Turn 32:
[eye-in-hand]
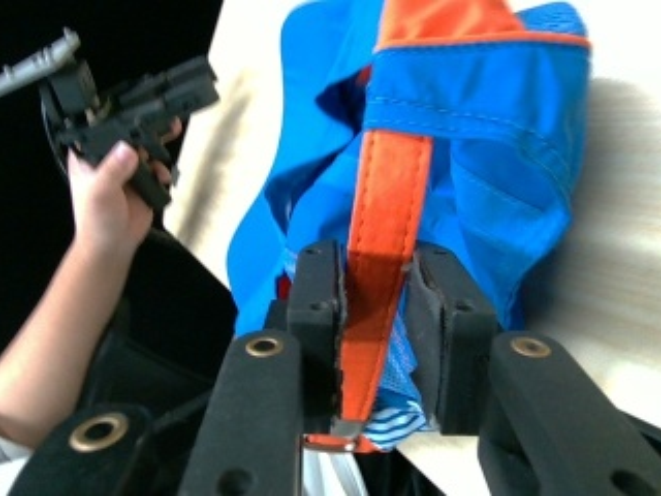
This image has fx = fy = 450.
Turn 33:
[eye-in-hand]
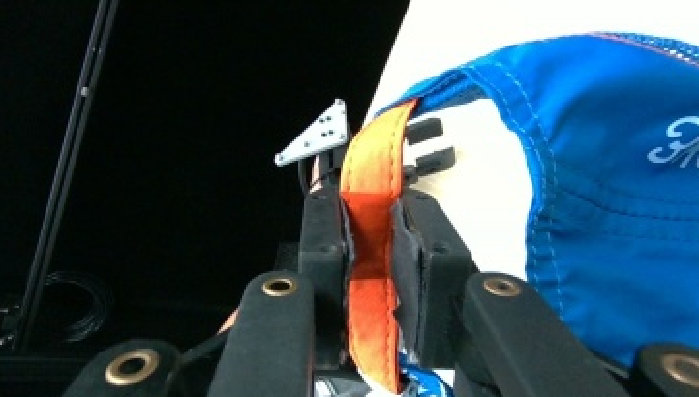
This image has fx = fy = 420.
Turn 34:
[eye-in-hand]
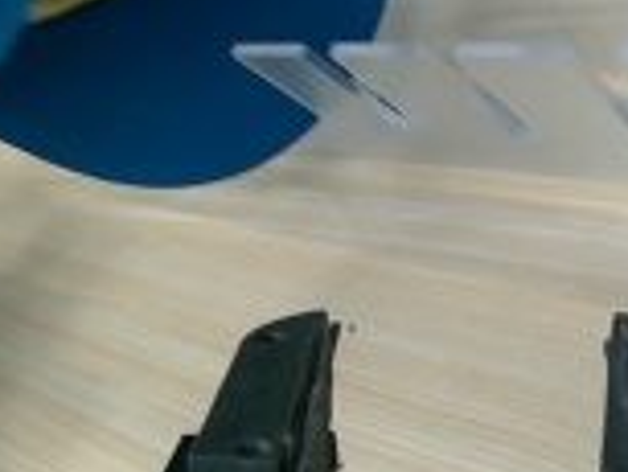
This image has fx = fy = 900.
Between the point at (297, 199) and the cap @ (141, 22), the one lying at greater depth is the point at (297, 199).
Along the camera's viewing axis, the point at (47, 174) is 44.3 cm out.
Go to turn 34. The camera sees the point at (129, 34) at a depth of 24.6 cm.
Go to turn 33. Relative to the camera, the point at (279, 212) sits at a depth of 142.1 cm.
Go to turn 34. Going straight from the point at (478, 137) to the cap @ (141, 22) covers 9.4 cm.
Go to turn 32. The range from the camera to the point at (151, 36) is 113.0 cm.
